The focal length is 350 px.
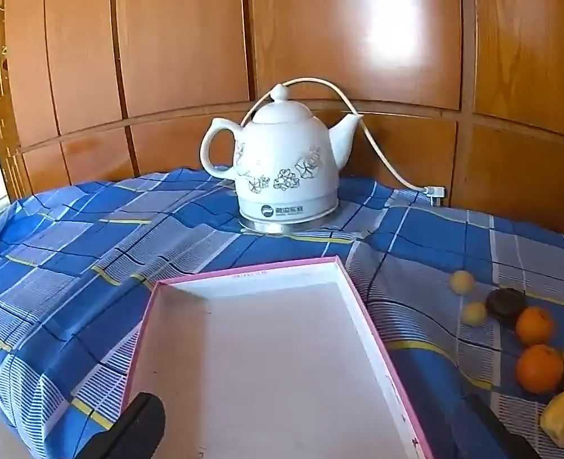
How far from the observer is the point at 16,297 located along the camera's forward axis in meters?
0.399

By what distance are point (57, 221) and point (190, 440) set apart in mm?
664

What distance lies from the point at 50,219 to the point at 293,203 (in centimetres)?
58.4

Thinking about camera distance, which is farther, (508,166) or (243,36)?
(243,36)

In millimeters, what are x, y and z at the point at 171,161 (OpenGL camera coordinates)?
(-266, 170, -799)

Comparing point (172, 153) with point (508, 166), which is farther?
point (172, 153)

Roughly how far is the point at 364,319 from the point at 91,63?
948 mm

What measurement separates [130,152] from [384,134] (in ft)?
2.082

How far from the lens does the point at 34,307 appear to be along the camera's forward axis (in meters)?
0.367

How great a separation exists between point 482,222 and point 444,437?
0.398 m

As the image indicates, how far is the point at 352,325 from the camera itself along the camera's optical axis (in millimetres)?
288

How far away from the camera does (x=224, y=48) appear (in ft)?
2.019

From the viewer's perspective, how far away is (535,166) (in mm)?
454

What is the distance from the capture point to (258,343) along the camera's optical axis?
27.9 centimetres

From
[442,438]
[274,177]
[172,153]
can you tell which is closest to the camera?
[442,438]

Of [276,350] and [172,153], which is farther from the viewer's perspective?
[172,153]

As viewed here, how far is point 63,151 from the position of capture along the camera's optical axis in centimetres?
97.6

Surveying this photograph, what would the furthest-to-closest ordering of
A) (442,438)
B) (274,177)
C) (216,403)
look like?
(274,177)
(216,403)
(442,438)

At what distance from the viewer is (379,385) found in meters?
0.226

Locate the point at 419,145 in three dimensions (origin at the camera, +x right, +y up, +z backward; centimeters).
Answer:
(22.7, 15.0, -54.1)

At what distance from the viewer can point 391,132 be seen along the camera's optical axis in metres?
0.555

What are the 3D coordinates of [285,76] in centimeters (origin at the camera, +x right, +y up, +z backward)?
(0.3, 28.2, -59.2)

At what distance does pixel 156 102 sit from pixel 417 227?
2.078ft
